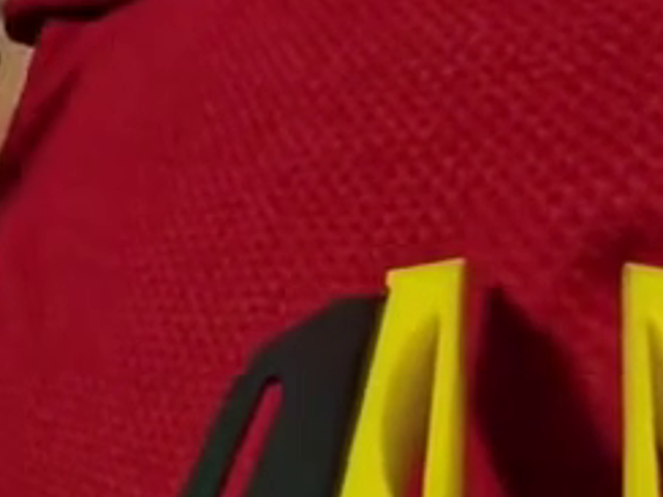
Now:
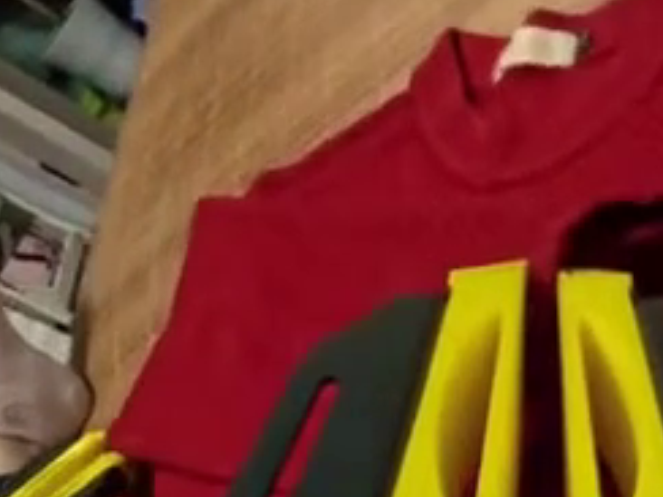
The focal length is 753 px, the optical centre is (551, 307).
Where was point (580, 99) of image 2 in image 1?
out of view
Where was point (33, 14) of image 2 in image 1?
out of view
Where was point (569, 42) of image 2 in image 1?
out of view
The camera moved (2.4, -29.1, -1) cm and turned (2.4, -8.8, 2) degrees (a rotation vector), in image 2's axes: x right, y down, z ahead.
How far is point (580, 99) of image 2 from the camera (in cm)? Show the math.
In image 1: out of view, so can't triangulate
Estimated depth ≈ 39.1 cm
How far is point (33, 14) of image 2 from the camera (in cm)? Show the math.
In image 1: out of view, so can't triangulate
Estimated depth ≈ 278.1 cm
